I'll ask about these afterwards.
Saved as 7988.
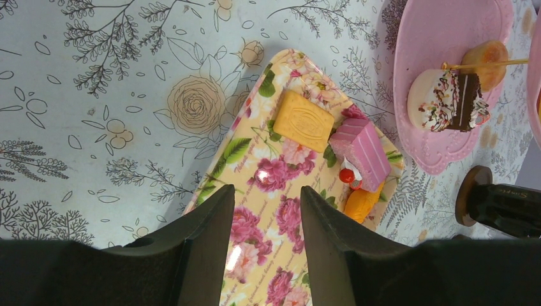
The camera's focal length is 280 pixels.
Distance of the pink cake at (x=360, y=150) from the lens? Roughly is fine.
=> 24 cm.
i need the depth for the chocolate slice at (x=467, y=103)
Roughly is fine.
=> 33 cm.
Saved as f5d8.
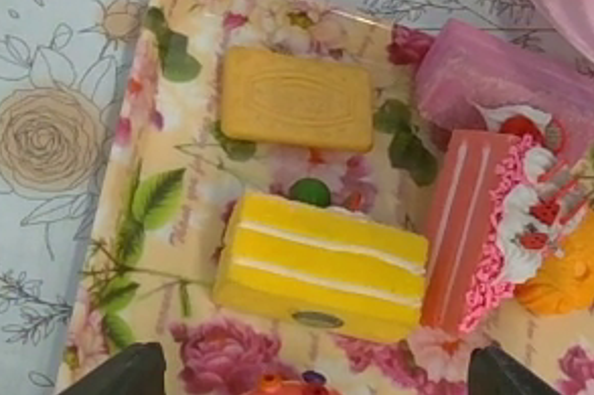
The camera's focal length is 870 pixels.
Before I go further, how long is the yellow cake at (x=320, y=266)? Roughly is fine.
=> 7 cm.
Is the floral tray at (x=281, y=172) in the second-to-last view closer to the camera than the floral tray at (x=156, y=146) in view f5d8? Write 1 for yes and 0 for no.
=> 1
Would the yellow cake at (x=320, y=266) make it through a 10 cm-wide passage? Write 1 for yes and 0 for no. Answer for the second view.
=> 1
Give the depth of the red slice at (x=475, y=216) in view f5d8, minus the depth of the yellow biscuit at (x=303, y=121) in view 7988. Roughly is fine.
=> 7 cm.
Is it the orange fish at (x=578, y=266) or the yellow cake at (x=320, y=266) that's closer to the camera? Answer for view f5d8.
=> The yellow cake.
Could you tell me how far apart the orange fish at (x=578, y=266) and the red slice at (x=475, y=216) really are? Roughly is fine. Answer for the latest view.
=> 6 cm.
